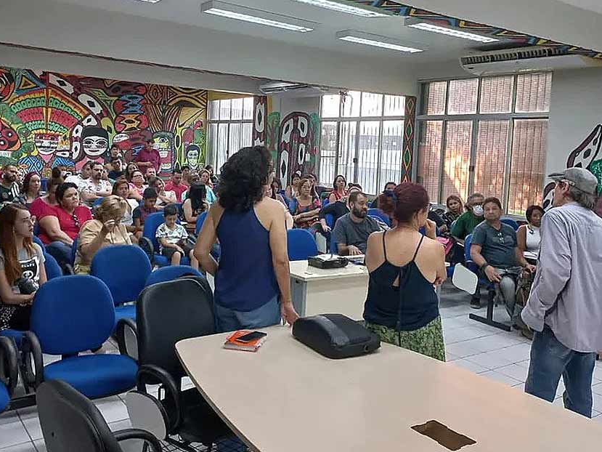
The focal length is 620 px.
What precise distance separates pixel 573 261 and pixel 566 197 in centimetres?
34

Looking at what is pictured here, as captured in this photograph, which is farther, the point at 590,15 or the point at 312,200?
the point at 312,200

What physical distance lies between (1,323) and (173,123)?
12.1m

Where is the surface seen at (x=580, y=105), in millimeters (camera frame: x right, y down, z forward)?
(3508, -1508, 7720)

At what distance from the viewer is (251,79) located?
12.9 metres

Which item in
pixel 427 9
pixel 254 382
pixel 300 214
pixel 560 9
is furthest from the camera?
pixel 300 214

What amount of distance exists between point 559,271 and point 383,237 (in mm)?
876

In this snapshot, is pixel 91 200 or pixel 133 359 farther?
pixel 91 200

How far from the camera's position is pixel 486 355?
17.8ft

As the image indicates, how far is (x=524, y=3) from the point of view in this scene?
17.6 ft

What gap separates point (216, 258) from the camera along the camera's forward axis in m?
5.92

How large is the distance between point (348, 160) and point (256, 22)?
18.6 feet

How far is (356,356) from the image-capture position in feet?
8.70

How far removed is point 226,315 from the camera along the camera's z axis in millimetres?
3242

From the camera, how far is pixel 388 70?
9.77 metres

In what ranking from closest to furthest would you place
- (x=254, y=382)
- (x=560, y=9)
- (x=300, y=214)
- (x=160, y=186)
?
1. (x=254, y=382)
2. (x=560, y=9)
3. (x=300, y=214)
4. (x=160, y=186)

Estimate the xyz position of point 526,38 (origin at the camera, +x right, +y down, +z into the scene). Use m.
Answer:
(2.04, -1.70, 5.57)

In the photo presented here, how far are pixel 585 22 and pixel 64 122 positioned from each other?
36.5 feet

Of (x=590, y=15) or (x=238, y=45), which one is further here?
(x=238, y=45)

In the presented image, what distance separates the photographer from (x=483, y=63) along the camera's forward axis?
7.80 meters

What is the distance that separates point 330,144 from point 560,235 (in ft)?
32.3

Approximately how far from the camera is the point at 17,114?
13.1m

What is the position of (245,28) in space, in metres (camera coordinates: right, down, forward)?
(-0.70, -2.48, 7.77)
